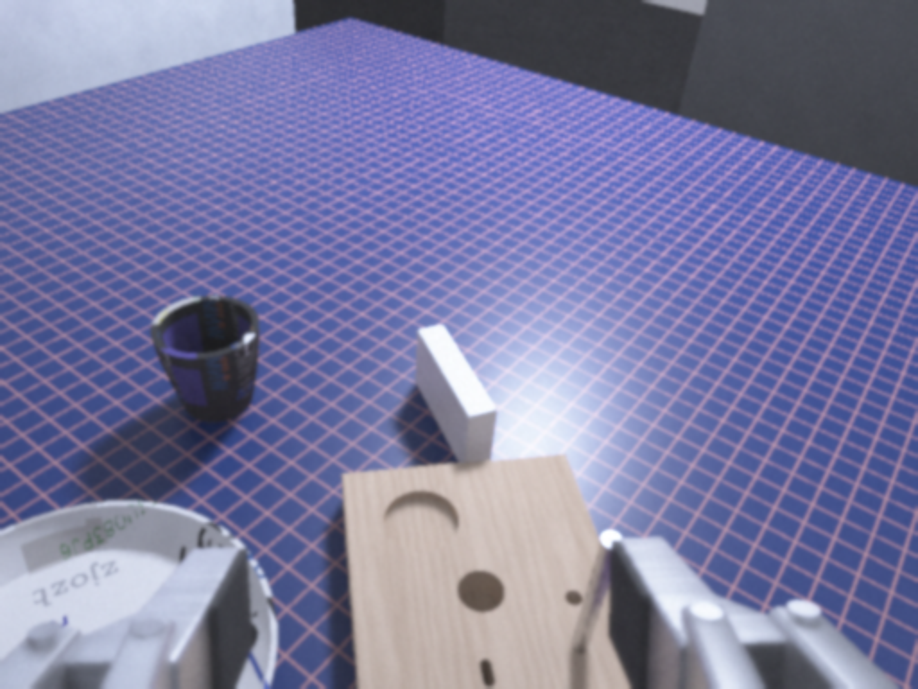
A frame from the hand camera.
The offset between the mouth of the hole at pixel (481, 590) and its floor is 13 millimetres.
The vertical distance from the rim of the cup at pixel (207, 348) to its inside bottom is 43 millimetres.
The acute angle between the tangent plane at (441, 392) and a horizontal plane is 89 degrees.
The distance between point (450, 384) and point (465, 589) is 90 millimetres.
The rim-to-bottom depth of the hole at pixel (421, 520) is 4 millimetres.
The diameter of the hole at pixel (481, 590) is 18 millimetres.
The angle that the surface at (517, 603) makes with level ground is 0 degrees.
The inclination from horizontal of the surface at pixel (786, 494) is 0 degrees.
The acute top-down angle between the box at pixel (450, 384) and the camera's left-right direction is 68 degrees.
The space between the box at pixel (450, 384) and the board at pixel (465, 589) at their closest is 9 millimetres.
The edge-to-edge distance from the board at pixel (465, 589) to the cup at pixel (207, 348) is 69 millimetres.
